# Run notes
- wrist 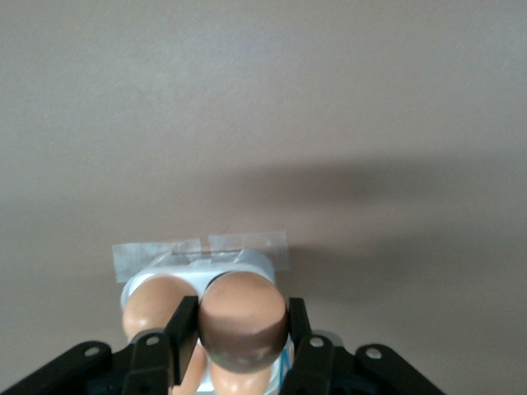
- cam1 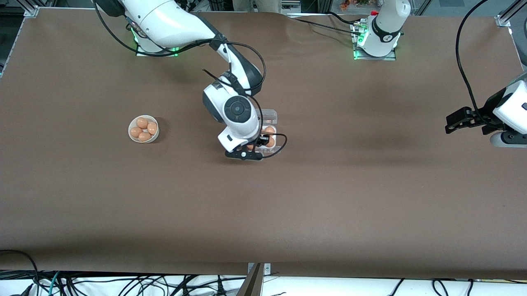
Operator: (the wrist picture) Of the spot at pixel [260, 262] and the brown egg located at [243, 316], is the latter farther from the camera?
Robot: no
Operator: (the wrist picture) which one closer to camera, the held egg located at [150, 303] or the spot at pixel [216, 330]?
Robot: the spot at pixel [216, 330]
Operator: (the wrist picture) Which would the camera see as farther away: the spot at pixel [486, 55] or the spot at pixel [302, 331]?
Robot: the spot at pixel [486, 55]
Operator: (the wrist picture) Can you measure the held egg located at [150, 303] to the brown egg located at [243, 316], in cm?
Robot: approx. 7.6 centimeters
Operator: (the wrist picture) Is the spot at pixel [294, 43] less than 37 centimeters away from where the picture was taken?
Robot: yes
